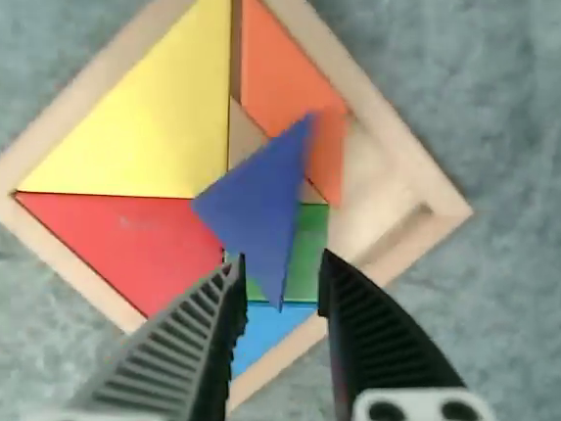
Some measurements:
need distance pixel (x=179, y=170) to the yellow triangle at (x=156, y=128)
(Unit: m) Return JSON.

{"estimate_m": 0.015}

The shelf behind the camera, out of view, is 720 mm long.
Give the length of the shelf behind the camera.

720 mm

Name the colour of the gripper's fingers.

Black

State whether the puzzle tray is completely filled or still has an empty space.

Still has an empty space

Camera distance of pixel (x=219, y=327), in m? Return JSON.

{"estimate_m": 0.098}

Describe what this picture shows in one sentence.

A gripper with black fingers is above a wooden tangram tray on a grey surface, with colourful puzzle pieces in the tray and a dark blue triangle over them.

